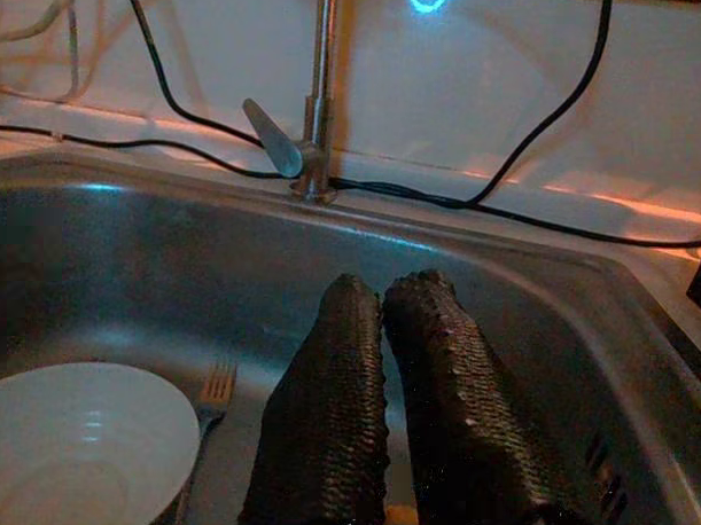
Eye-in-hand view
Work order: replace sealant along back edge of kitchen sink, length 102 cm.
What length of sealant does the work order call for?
The work order calls for 102 cm of sealant.

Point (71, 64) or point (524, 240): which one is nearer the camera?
I'd say point (524, 240).

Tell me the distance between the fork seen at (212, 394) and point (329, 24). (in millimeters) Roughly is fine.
Around 333 mm, point to point.

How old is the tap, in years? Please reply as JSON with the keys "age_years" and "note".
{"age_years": null, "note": "The tap's age can't be told from a photo."}

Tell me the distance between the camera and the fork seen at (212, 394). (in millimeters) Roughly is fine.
It's 421 mm away.

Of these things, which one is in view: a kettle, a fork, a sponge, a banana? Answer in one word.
Fork

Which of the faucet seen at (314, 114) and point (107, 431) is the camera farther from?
The faucet seen at (314, 114) sits farther back.

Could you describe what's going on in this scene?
A dimly lit metal sink holds a white dish and a fork, with a tap standing at its back edge. Two dark, textured gripper fingers reach into the sink from the bottom of the view. Black cables run along the pale wall behind it.

